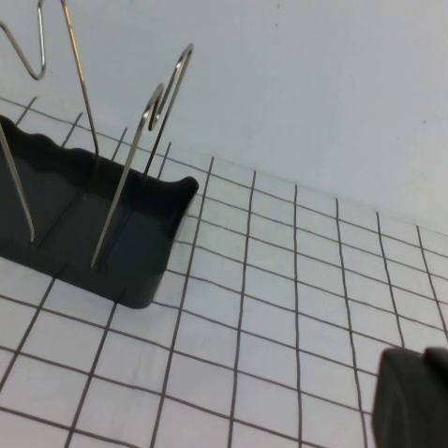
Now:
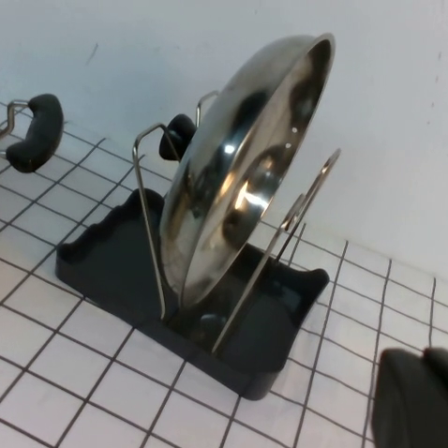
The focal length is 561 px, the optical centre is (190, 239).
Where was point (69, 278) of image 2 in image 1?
out of view
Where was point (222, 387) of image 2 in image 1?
[95, 301]
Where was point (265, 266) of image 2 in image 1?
[131, 183]
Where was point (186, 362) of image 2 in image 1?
[55, 279]
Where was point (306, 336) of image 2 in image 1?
[178, 247]
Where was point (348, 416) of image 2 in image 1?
[222, 313]
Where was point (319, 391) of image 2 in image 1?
[193, 293]
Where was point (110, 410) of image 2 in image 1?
out of view
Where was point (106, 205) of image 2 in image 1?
out of view
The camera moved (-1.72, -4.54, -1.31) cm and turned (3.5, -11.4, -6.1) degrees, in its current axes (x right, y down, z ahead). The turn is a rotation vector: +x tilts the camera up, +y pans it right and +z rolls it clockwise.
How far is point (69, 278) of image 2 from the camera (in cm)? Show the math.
Same point in image 1: out of view, so can't triangulate
Estimated depth: about 46.0 cm
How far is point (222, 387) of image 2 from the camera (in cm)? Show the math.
Same point in image 1: (95, 301)
Lens distortion: small
Corrected for the turn = (95, 301) rotated by (-3.5, 11.4, 6.1) degrees = (199, 330)
Disparity in y = 330 - 387 = -57 px
Pixels from centre = 330 - 239 = 91 px
Depth = (focal length * move down - pixels from centre * move ahead) / disparity = (561 * (-4.54) - 91 * (-1.31)) / (-57) = (-2546.94 - (-119.21)) / (-57) = -2427.73 / (-57) = 42.6 cm
